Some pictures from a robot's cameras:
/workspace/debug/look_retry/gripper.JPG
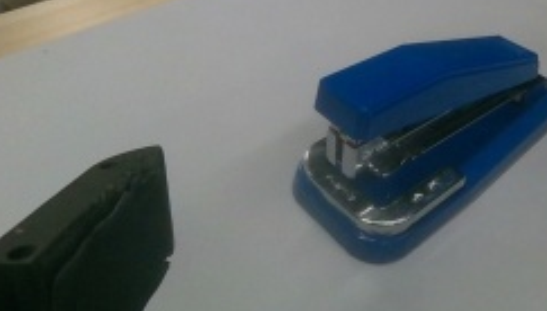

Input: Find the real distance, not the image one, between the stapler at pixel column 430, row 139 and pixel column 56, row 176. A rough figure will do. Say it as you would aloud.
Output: Sixteen centimetres.
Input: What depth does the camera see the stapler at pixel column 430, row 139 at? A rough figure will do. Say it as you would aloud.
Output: Eighteen centimetres.
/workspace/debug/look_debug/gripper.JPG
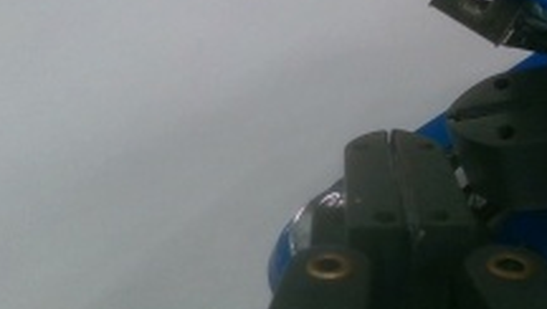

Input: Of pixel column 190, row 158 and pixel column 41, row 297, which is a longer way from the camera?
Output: Pixel column 190, row 158.
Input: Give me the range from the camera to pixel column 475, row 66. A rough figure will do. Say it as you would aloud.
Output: Nineteen centimetres.
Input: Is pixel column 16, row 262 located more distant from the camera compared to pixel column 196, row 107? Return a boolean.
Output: False
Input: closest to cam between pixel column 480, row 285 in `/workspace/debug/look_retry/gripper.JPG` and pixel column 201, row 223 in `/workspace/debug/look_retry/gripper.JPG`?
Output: Pixel column 480, row 285 in `/workspace/debug/look_retry/gripper.JPG`.
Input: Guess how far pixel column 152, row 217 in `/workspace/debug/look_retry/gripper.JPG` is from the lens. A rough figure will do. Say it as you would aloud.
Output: Nine centimetres.
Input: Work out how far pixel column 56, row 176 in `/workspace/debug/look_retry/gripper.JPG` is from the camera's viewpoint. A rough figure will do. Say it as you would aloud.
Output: Twenty-two centimetres.
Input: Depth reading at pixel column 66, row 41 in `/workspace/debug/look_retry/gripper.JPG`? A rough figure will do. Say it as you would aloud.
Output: Thirty centimetres.
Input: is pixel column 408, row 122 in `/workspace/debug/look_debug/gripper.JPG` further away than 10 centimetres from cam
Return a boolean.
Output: True
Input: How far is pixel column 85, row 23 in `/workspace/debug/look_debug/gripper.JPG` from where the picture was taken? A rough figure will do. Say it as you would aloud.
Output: Twenty-one centimetres.
